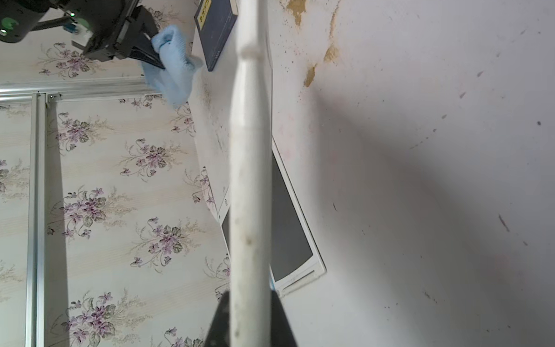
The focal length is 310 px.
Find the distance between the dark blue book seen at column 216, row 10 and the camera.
55.0 centimeters.

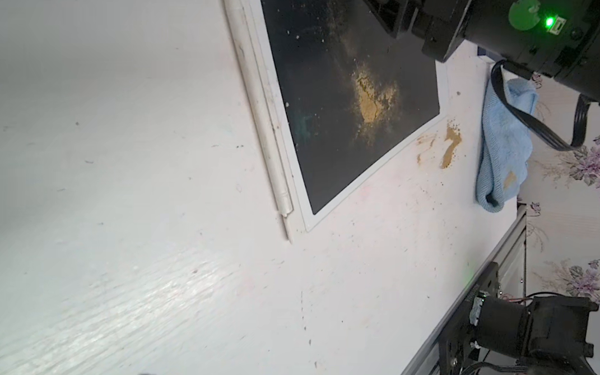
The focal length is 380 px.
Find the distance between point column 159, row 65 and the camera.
16.9 centimeters.

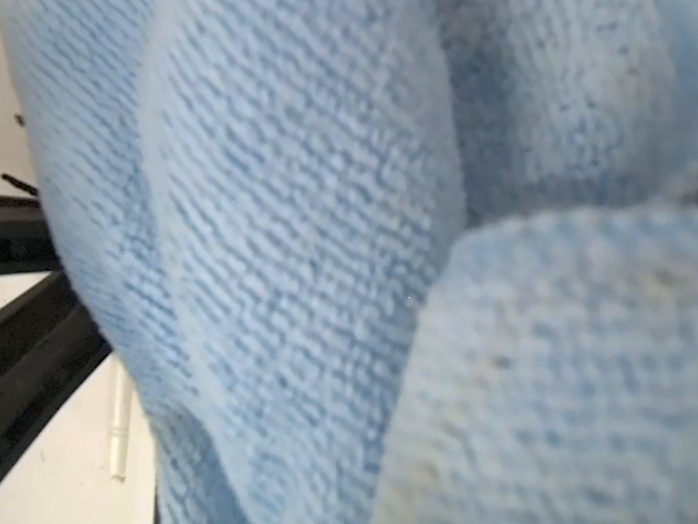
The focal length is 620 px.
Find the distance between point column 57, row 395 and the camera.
12.6 centimeters.

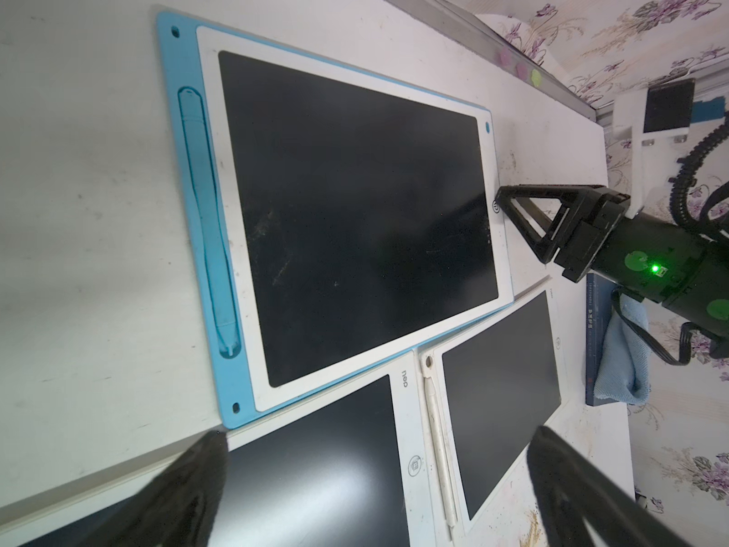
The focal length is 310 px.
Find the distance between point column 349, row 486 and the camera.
19.8 centimeters.

